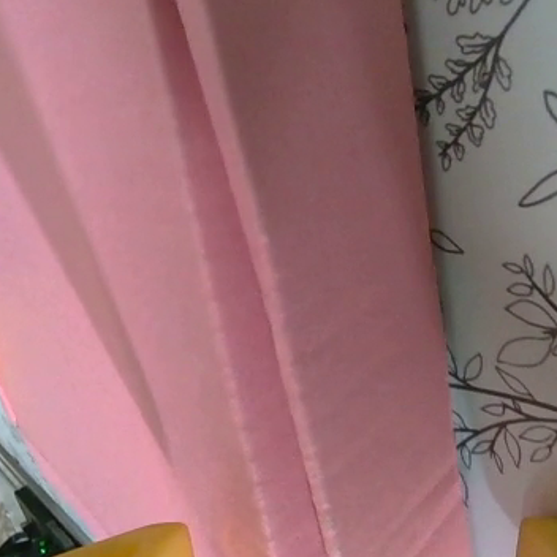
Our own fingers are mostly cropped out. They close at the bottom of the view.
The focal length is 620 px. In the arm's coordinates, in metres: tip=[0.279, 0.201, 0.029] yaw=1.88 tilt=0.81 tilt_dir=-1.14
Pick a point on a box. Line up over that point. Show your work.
Box: pixel (233, 250)
Going straight down, the gripper lands at: (355, 548)
Gap right in the image ≈ -0.007 m
Gap up in the image ≈ 0.051 m
Image right, in the arm's axes = (cos(yaw), sin(yaw)) = (cos(1.88), sin(1.88)) = (-0.304, 0.953)
Image up, in the arm's axes = (-sin(yaw), cos(yaw)) = (-0.953, -0.304)
Move = gap right × image right + gap up × image up = -0.007 × (-0.304, 0.953) + 0.051 × (-0.953, -0.304) = (-0.046, -0.022) m
Goal = tip + move = (0.279, 0.201) + (-0.046, -0.022) = (0.233, 0.179) m
Distance to move = √((-0.046)² + (-0.022)²) = 0.051 m
Lined up before moving (within 0.02 m)? 0.051 ≥ 0.02, so no
